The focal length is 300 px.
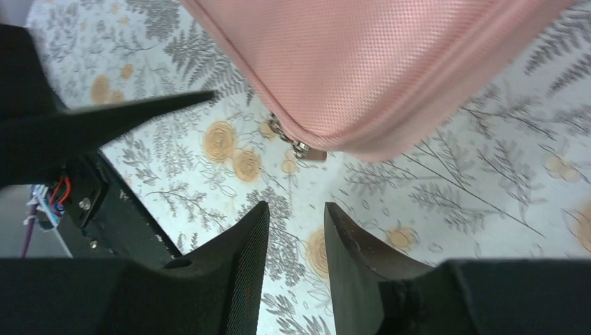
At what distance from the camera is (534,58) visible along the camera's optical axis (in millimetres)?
183

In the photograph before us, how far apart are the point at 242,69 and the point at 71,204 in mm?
349

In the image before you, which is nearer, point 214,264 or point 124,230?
point 214,264

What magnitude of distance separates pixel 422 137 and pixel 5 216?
0.597 m

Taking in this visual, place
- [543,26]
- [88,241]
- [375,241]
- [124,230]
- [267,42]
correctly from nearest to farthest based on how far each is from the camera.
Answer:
[375,241] → [267,42] → [543,26] → [124,230] → [88,241]

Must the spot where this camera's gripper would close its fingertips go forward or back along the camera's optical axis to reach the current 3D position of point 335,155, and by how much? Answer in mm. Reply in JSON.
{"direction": "forward", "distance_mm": 86}

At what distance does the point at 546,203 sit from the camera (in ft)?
0.576

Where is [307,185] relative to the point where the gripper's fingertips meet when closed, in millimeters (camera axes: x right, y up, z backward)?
(8, 6, -95)

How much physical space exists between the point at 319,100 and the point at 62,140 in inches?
3.97

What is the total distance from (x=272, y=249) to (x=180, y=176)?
0.128 metres

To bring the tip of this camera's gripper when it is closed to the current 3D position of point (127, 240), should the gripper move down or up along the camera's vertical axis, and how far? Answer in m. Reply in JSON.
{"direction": "down", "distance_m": 0.059}

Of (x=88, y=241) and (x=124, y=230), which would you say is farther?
(x=88, y=241)

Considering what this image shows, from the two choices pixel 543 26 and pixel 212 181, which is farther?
pixel 212 181

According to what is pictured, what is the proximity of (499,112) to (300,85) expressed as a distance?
13.5 centimetres

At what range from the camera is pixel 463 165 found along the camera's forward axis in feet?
0.642

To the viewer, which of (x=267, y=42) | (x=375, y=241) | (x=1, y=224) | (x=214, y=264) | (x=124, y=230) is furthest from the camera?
(x=1, y=224)

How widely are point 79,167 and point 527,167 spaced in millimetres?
458

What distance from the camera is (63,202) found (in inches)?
15.25

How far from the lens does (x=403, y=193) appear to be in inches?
8.32

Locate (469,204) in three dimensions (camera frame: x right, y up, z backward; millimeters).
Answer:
(110, -22, -193)

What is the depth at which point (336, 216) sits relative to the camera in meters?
0.121

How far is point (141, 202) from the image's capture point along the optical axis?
334 millimetres

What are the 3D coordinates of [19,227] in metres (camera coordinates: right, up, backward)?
(-0.411, -0.082, -0.439)

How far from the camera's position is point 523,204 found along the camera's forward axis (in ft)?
0.591

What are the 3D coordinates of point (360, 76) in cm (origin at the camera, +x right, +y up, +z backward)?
(2.7, 4.1, -13.0)

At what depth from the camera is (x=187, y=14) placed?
1.046ft

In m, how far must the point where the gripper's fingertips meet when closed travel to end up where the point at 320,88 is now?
0.058
